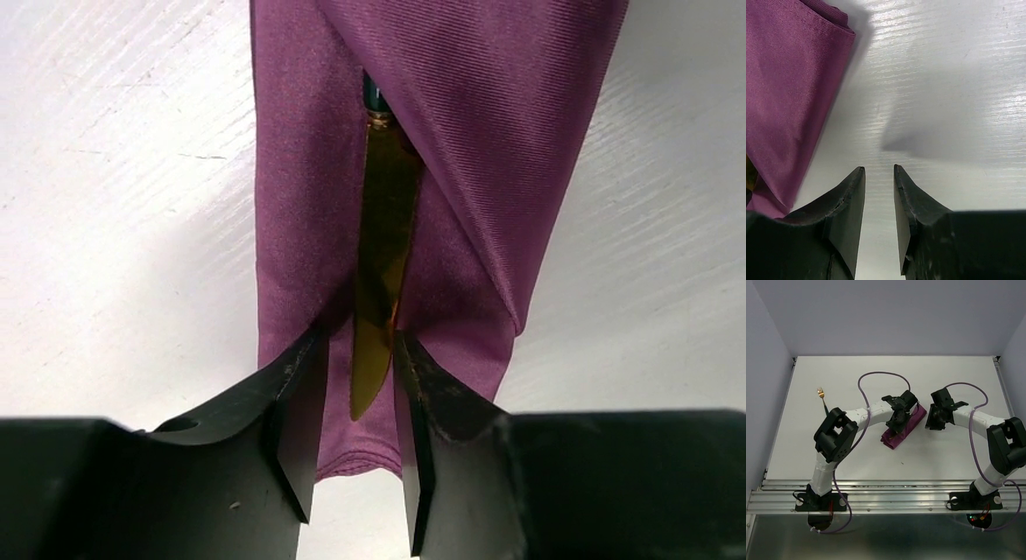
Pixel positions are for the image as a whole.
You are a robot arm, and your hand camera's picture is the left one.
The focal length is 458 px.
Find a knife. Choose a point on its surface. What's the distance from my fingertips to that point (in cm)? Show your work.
Where the fingertips would meet: pixel (358, 336), depth ≈ 14.9 cm
Knife: pixel (385, 233), depth ≈ 14.3 cm
Ahead = object depth - fingertip depth = 14.3 - 14.9 = -0.6 cm
Right of the fingertips ≈ 0.9 cm
Down from the fingertips ≈ -3.3 cm
Straight-line distance = √(ahead² + right² + down²) = √((-0.6)² + 0.9² + (-3.3)²) = 3.5 cm
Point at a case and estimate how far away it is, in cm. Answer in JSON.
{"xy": [478, 175], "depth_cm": 11.9}
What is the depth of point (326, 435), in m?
0.189
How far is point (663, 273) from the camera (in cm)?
14.9
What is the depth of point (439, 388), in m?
0.091
